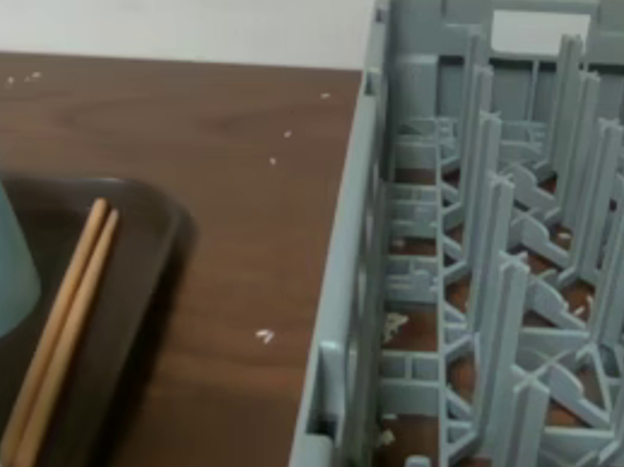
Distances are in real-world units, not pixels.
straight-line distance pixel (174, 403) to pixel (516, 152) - 10.7 inches
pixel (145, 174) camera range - 18.8 inches
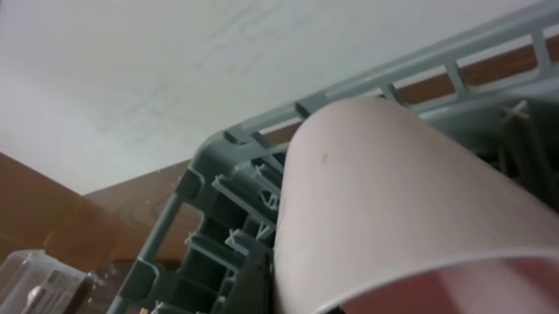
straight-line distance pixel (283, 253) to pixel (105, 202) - 36.1 inches
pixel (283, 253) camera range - 3.1 inches
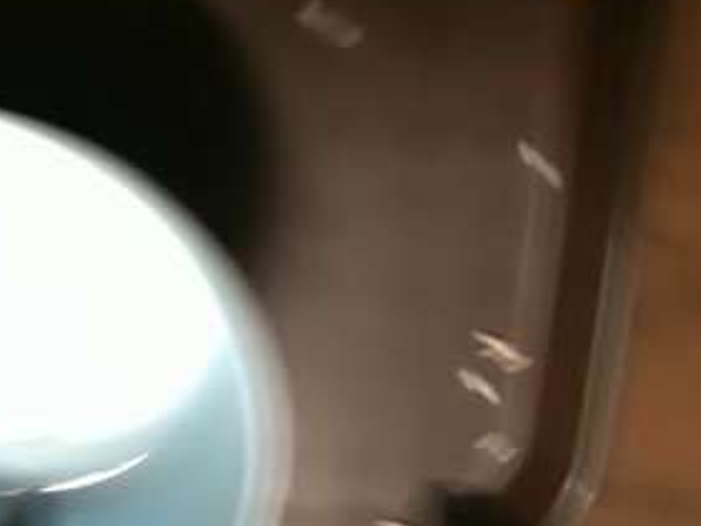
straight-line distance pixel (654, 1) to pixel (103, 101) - 4.5 inches
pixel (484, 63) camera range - 6.9 inches
